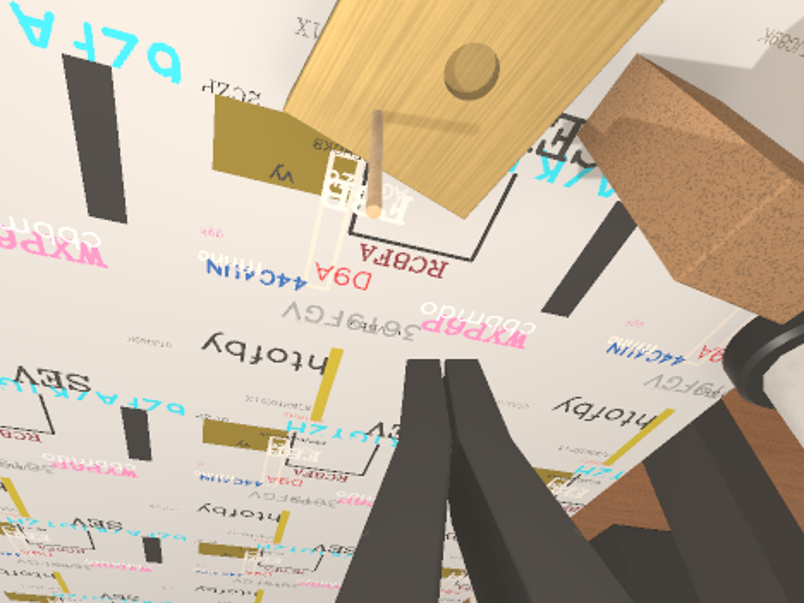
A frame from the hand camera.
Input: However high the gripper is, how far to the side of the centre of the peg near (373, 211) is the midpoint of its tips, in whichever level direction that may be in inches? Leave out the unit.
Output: 0.7
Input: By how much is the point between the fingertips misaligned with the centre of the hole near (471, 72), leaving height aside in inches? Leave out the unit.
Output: 1.3
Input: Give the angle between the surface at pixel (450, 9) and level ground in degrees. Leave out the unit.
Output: 0
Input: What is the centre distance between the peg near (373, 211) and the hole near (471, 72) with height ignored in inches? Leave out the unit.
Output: 1.4
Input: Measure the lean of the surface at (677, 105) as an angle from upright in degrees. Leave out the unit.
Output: 0
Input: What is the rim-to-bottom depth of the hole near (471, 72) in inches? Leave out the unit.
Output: 0.3
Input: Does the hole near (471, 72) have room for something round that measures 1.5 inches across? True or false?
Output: false
